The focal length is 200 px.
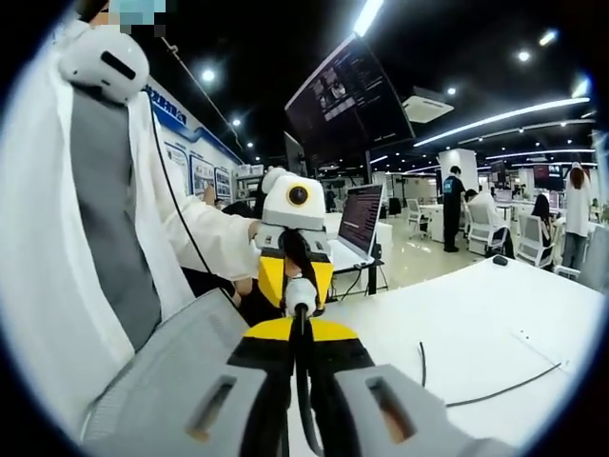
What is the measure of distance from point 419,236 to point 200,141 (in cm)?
490.0

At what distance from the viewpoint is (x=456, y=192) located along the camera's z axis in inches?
105.03

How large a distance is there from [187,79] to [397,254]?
4.260 meters

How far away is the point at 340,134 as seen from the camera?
0.666 metres

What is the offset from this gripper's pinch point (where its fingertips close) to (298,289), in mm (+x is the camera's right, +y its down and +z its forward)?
(-9, -19, 13)

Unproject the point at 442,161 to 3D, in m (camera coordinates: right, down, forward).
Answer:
(4.219, -2.088, 4.786)

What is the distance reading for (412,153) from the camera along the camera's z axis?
5.028 m

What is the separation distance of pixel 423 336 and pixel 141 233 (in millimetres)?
622

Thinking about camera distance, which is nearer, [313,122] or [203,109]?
[313,122]

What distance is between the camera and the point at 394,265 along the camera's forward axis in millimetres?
2807

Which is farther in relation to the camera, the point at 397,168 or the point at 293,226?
the point at 397,168

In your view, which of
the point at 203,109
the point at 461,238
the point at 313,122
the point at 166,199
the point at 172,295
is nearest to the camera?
the point at 172,295

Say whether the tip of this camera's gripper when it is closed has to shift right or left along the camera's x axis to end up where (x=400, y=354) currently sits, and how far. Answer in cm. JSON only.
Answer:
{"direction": "right", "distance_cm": 21.6}

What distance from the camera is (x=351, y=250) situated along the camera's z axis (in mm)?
724

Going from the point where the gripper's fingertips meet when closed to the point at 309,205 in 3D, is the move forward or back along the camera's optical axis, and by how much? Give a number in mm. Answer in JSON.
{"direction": "forward", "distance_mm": 120}

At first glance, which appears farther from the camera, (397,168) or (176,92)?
(397,168)

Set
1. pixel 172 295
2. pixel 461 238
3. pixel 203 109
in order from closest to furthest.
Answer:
pixel 172 295, pixel 203 109, pixel 461 238

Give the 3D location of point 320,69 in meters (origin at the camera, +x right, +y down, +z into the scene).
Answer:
(0.055, -0.573, 0.543)

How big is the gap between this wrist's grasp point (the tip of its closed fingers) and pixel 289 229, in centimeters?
14.3

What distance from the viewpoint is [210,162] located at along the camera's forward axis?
9.941 ft

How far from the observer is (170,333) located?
0.189 meters

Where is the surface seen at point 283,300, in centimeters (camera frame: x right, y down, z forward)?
(-1.6, 5.1, 13.9)

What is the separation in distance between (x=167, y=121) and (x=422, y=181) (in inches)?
239.16

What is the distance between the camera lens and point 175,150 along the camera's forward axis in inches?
75.94

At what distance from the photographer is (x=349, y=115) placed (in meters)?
0.573

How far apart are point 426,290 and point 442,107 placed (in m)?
3.368

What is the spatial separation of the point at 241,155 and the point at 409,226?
182.16 inches
